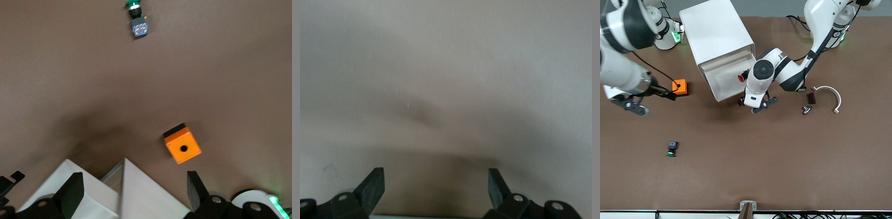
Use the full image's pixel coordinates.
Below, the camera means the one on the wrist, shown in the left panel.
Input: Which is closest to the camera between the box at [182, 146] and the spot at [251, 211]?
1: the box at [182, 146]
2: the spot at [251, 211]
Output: 2
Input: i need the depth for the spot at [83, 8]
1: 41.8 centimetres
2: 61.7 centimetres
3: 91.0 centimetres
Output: 1
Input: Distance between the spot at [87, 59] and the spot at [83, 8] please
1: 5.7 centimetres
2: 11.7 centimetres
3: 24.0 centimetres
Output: 2
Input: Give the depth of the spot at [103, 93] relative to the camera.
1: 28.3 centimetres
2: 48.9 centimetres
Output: 2
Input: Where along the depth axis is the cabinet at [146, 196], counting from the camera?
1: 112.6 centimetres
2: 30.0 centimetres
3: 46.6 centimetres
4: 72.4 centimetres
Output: 3
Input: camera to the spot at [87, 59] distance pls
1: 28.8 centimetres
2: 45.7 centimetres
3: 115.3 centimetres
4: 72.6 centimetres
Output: 2
